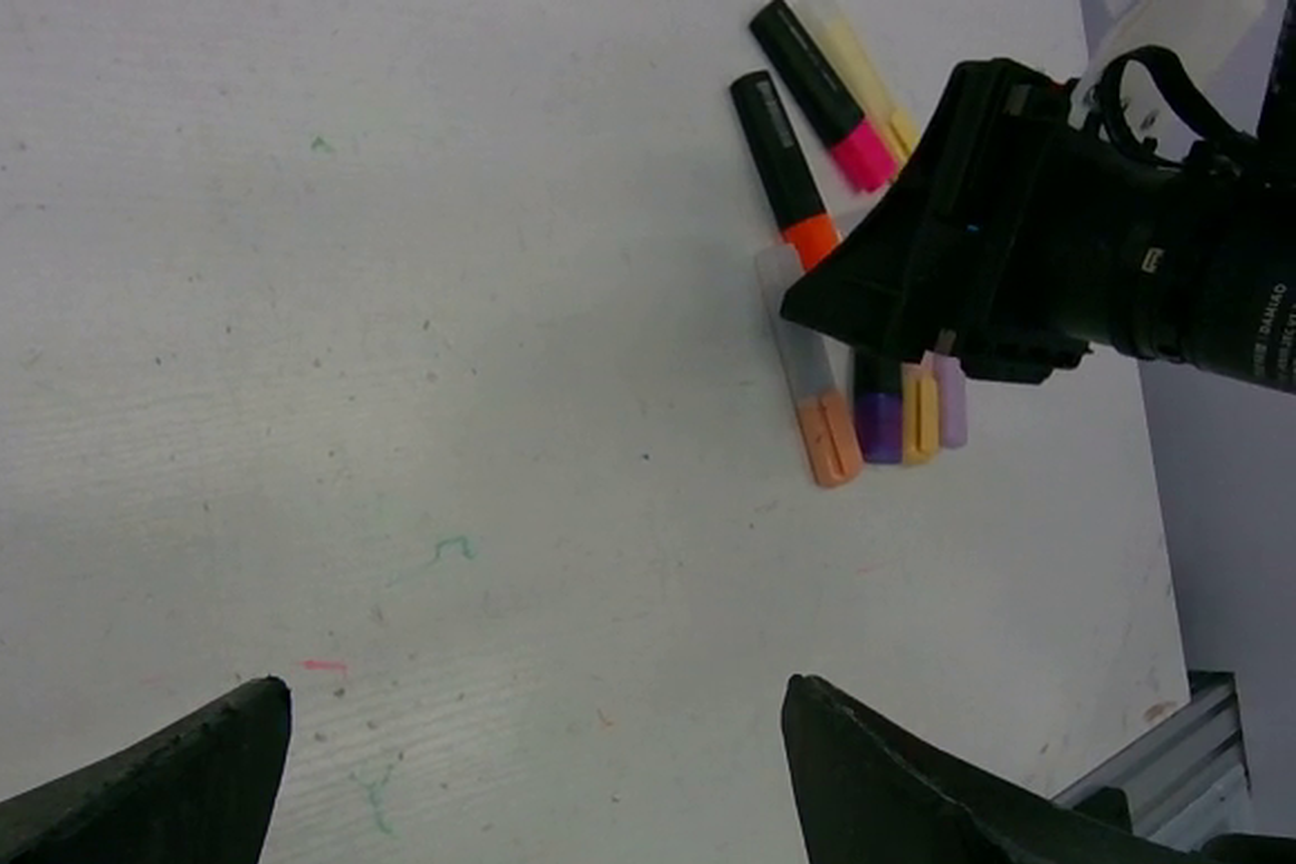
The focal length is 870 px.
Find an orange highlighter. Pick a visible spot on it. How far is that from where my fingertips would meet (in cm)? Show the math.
Where the fingertips would meet: at (546, 686), depth ≈ 14.8 cm
Orange highlighter: at (807, 228), depth ≈ 41.6 cm
Ahead = object depth - fingertip depth = 41.6 - 14.8 = 26.8 cm
Right of the fingertips ≈ 11.0 cm
Down from the fingertips ≈ -17.5 cm
Total distance = √(ahead² + right² + down²) = √(26.8² + 11.0² + (-17.5)²) = 33.8 cm
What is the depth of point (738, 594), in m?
0.395
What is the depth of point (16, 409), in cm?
24.4
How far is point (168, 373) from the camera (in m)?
0.267
